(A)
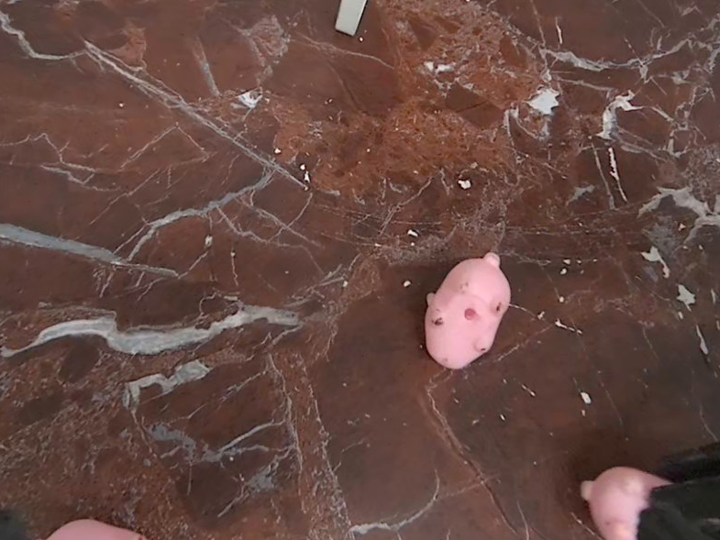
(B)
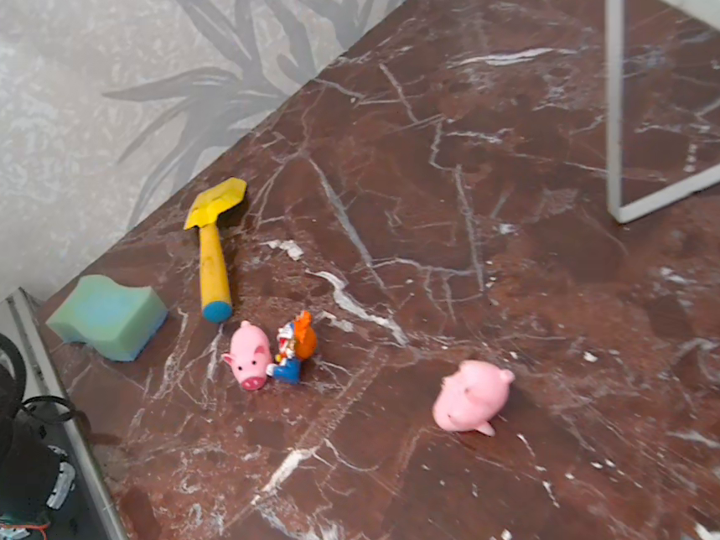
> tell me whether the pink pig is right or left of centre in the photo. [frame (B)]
right
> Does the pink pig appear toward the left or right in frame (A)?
right
